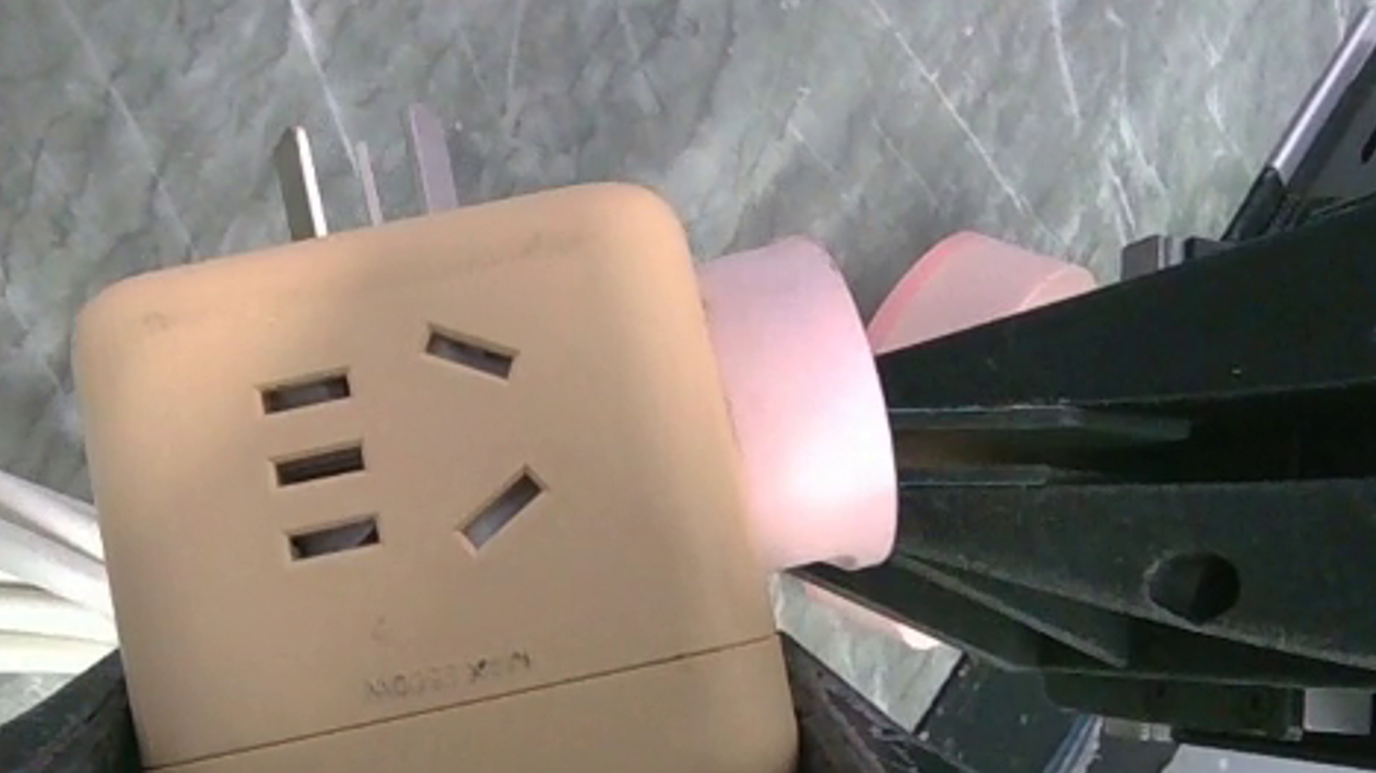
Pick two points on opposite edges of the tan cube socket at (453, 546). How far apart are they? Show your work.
True size ≈ 5.3 cm
Edge pixels: (118, 616), (737, 487)
Size in pixels = √((737 − 118)² + (616 − 487)²) = 632 px
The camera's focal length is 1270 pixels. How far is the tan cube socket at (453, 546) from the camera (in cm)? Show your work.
Depth = focal length × true size ÷ size in pixels = 1270 × 5.3 ÷ 632 = 10.7 cm
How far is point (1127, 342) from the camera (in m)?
0.15
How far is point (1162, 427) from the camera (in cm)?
15.2
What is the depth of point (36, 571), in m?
0.17
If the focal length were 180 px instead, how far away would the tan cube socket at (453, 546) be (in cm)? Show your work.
Depth = focal length × true size ÷ size in pixels = 180 × 5.3 ÷ 632 = 1.5 cm
